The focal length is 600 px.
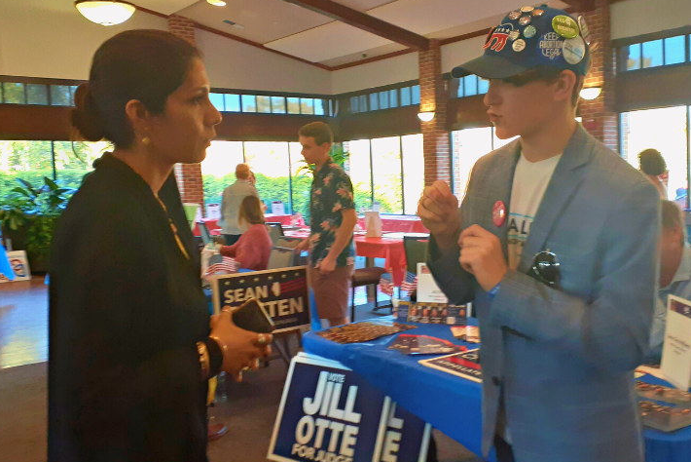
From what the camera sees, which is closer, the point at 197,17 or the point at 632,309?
the point at 632,309

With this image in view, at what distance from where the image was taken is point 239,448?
3288 mm

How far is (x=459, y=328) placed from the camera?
2487 mm

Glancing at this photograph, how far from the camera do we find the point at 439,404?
1939 millimetres

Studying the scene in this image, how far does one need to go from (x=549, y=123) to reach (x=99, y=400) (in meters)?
0.95

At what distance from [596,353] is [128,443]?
794 millimetres

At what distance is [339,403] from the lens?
238 centimetres

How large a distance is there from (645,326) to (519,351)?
0.77ft

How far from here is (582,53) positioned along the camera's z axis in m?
1.15

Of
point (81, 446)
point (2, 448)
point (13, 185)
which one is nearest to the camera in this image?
point (81, 446)

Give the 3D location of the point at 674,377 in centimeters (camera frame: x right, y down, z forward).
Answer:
(80, 35, 141)

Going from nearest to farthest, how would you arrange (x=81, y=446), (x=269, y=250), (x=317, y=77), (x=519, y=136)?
(x=81, y=446) → (x=519, y=136) → (x=269, y=250) → (x=317, y=77)

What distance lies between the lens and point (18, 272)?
940 cm

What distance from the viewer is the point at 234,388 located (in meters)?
4.29

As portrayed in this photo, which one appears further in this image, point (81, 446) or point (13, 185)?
point (13, 185)

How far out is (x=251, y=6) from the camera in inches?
408

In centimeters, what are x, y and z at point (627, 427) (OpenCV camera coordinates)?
(54, 37, 112)

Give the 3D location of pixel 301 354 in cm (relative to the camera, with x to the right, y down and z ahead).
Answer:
(-19, 53, 259)

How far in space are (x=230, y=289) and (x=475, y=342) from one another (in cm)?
128

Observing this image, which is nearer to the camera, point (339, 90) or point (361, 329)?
point (361, 329)

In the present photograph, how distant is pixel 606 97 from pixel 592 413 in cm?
870

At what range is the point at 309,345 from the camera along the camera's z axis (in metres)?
2.56

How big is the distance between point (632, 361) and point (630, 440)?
19 centimetres
